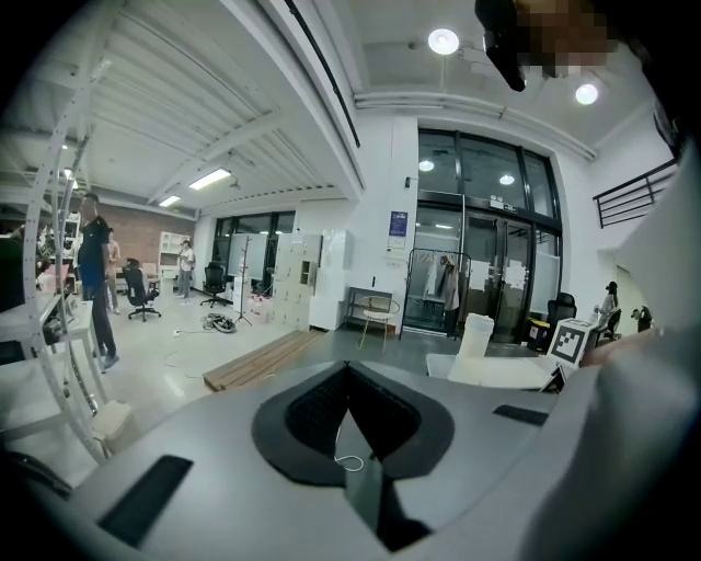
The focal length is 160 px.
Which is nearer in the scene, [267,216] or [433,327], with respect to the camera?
[433,327]

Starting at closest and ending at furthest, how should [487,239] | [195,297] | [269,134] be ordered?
[269,134]
[487,239]
[195,297]

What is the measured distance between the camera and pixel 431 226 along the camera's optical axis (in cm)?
280.1

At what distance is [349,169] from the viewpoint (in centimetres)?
212.9

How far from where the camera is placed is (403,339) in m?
2.498

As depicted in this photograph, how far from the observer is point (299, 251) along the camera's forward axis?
2798 millimetres

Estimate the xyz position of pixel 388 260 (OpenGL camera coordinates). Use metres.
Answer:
(0.735, 0.368, -2.784)

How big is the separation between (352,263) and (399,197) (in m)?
1.468

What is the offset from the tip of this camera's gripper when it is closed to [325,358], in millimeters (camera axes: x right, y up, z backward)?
(-229, -815, -1641)

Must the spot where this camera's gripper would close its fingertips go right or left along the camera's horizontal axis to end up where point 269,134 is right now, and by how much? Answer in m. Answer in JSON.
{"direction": "left", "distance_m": 0.923}

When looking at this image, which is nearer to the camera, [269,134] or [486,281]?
[269,134]

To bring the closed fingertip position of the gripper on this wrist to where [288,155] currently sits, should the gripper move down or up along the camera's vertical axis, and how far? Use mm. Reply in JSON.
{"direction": "up", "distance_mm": 1870}

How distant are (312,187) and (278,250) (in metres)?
1.445

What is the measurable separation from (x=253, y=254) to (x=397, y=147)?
4.123 metres

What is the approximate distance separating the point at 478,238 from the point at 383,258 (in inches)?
73.46

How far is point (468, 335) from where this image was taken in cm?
42.6

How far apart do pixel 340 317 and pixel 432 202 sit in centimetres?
268.4

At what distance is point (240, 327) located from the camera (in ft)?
8.804

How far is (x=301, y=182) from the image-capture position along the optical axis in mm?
2826

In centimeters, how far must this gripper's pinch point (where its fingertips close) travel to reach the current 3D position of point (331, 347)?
207.0

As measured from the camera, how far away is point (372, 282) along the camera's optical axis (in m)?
2.854

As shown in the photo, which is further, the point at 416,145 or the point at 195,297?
the point at 195,297

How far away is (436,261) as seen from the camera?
244.2cm

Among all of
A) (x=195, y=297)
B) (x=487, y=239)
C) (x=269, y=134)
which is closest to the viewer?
(x=269, y=134)

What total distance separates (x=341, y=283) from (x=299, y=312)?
956 mm

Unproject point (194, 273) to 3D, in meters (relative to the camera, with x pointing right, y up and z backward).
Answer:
(-4.951, 0.269, -4.315)

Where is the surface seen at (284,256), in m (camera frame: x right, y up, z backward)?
(-1.113, 0.448, -2.887)
